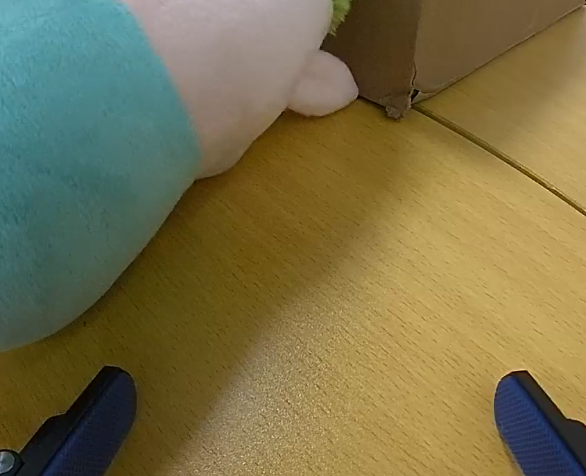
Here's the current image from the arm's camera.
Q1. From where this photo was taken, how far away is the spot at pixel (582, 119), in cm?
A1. 19.2 centimeters

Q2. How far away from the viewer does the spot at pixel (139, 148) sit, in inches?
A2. 3.9 inches

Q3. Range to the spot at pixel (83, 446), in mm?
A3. 79 millimeters

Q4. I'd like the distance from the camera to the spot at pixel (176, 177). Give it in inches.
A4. 4.6 inches

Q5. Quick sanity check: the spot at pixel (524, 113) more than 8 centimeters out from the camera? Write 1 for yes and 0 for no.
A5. 1

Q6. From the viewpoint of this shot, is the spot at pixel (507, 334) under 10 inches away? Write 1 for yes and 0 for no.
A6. 1

